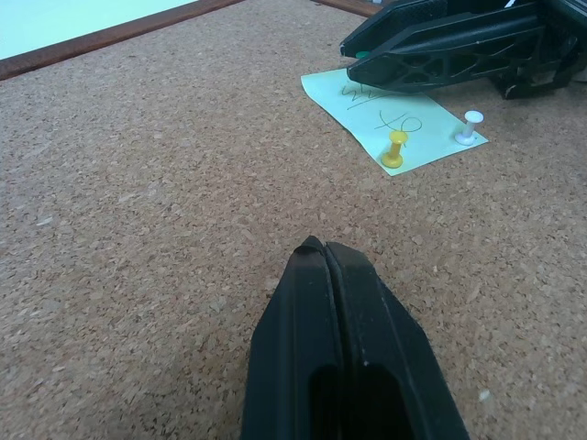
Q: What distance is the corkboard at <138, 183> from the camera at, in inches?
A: Maybe 5.0 inches.
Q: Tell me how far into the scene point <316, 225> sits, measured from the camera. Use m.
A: About 0.116 metres.
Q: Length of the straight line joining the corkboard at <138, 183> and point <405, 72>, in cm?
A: It's about 11.9 centimetres.
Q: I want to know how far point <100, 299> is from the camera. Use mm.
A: Point <100, 299> sits about 97 millimetres away.
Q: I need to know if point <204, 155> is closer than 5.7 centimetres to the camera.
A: no
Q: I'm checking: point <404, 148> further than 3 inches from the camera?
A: yes
